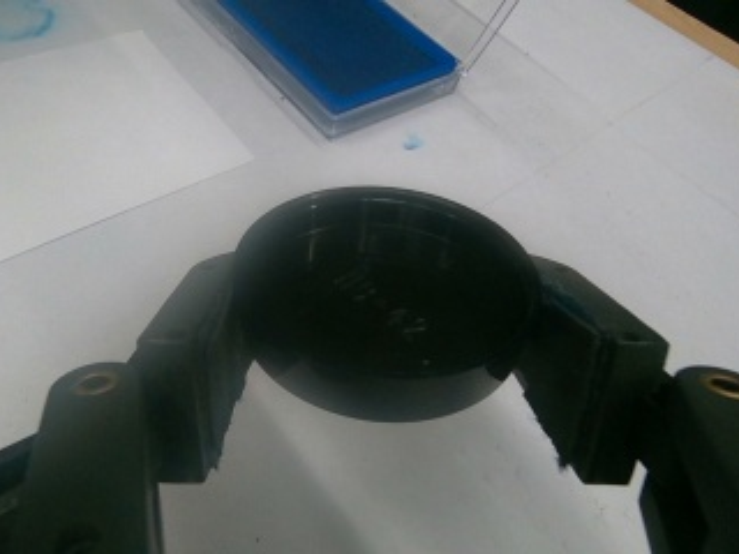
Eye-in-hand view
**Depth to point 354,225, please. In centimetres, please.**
approximately 9.4 centimetres

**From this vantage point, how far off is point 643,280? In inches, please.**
approximately 8.8 inches

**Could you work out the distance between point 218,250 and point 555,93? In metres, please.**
approximately 0.219 metres

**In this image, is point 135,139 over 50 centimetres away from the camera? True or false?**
false

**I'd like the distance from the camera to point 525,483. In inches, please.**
approximately 6.4 inches

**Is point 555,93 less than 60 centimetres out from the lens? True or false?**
true

